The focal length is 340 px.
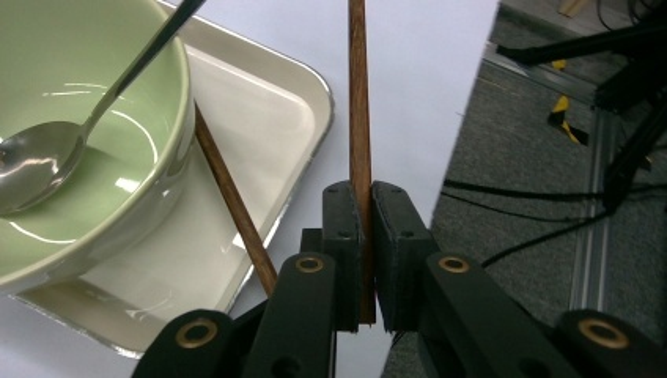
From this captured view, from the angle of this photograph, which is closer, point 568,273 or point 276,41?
point 276,41

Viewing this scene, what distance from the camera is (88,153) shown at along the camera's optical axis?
5.95 inches

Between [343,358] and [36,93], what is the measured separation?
0.583 feet

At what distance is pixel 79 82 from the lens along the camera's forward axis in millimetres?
153

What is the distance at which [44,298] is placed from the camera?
0.416 ft

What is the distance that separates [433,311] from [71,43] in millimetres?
172

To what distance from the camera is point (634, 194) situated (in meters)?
0.946

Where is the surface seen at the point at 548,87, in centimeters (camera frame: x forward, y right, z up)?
(104.5, 66.8, 31.6)

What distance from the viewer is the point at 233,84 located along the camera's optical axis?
188 mm

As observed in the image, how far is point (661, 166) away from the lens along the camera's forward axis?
3.280 ft

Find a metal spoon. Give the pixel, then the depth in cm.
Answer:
(47,156), 13.0 cm

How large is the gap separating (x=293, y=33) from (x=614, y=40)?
3.473 ft

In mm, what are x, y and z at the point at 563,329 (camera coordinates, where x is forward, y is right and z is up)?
(56, 38, -23)

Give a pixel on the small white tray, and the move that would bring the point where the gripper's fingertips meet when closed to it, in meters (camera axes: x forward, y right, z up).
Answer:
(268, 103), offset (0.074, -0.044, 0.056)

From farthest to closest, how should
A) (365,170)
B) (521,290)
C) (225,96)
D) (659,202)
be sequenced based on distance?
(659,202) > (521,290) > (225,96) > (365,170)

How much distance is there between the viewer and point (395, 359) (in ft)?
2.423

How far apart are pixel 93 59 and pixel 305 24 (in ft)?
0.393

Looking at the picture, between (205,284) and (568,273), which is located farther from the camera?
(568,273)

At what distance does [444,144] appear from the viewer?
194mm
